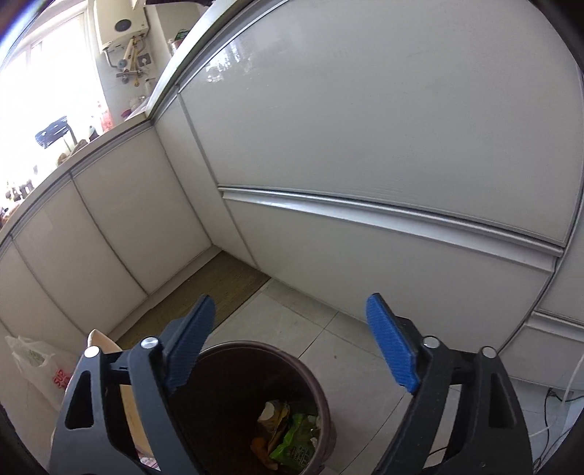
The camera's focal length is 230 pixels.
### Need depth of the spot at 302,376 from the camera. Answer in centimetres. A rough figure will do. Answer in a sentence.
The depth is 25 cm.

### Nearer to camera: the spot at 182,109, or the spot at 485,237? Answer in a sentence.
The spot at 485,237 is in front.

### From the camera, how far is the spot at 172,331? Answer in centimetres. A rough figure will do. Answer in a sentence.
The camera is 8 cm from the spot at 172,331.

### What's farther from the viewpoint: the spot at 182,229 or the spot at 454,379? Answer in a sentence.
It's the spot at 182,229.

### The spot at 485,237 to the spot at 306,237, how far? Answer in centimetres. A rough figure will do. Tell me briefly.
Best guess: 32 cm.

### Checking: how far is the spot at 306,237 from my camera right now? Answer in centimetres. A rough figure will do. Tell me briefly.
Roughly 44 cm from the viewpoint.

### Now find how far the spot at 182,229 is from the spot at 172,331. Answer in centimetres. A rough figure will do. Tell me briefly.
About 94 cm.

